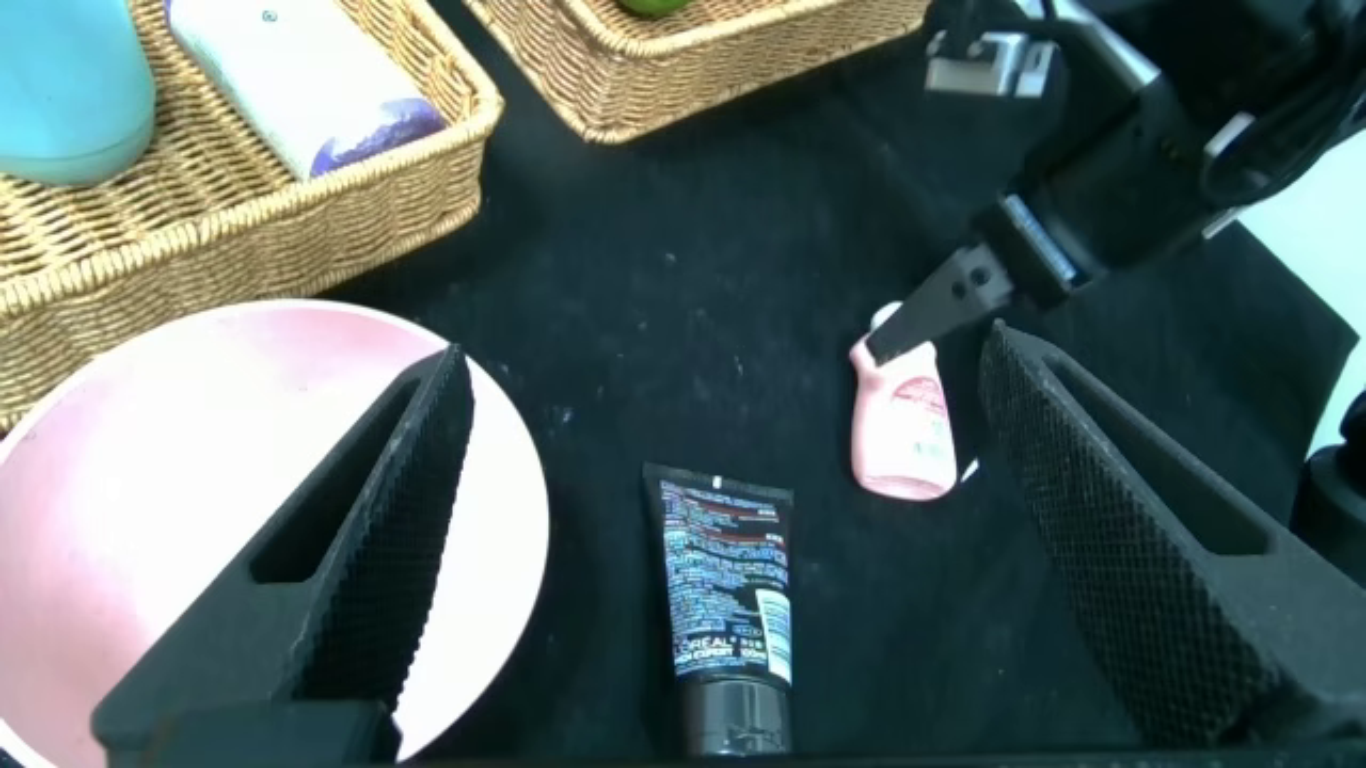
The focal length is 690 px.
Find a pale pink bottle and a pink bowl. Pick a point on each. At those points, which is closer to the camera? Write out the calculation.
Pale pink bottle: pixel (903, 436), depth ~ 34.7 cm
Pink bowl: pixel (154, 459), depth ~ 22.4 cm
Comparison: 22.4 < 34.7
Closer: pink bowl
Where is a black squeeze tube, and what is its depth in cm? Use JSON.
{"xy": [718, 515], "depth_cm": 30.8}
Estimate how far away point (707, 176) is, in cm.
42.2
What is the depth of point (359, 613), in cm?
7.6
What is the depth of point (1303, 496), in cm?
48.6
